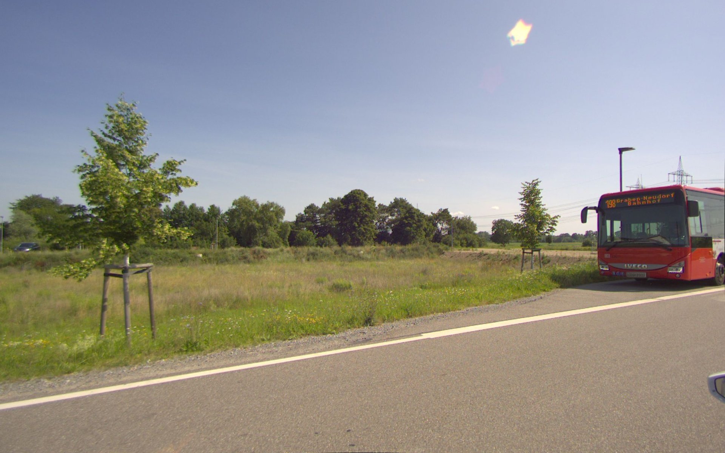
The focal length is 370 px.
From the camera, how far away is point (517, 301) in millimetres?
8034

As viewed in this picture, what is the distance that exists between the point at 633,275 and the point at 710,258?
233 cm

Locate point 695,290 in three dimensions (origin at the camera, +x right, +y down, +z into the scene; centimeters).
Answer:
(865, 155, 974)

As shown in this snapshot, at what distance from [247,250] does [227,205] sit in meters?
26.1

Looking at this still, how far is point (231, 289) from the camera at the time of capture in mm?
22103

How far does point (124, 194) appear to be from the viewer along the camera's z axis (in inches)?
246

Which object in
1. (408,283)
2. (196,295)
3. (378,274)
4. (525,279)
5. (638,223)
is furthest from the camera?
(378,274)

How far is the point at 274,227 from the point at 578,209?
68.8m

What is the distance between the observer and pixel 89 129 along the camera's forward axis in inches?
243

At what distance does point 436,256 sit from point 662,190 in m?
45.5

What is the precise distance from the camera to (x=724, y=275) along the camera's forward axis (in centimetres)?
1382

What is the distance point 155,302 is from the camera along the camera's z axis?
767 inches

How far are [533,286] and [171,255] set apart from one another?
145ft

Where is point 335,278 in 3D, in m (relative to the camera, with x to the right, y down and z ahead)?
(-2.10, 3.33, 26.21)

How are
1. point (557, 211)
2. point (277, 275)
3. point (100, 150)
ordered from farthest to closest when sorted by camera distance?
1. point (277, 275)
2. point (557, 211)
3. point (100, 150)

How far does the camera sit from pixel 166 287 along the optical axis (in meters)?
24.4

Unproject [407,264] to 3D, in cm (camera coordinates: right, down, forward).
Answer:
(511, 407, 4479)

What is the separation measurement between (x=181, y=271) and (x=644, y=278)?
33.7 meters

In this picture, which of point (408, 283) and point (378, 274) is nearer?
point (408, 283)

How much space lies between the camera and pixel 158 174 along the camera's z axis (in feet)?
19.3

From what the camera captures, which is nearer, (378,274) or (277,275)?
(277,275)

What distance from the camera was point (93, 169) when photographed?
5.94 m

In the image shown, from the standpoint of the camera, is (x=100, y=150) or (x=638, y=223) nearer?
(x=100, y=150)
